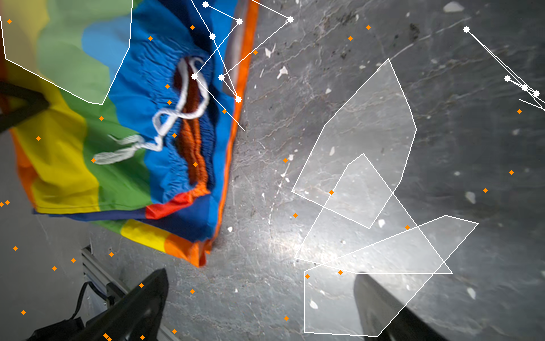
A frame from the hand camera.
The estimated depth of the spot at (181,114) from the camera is 7.0 inches.
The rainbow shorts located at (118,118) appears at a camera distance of 7.8 inches.
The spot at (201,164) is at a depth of 8.1 inches.
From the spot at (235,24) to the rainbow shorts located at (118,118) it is 5.8 inches.
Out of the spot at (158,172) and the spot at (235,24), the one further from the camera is the spot at (158,172).
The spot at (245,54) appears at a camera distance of 7.4 inches.
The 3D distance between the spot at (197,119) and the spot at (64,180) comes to 6.9 inches.
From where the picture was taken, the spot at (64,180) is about 8.6 inches away.
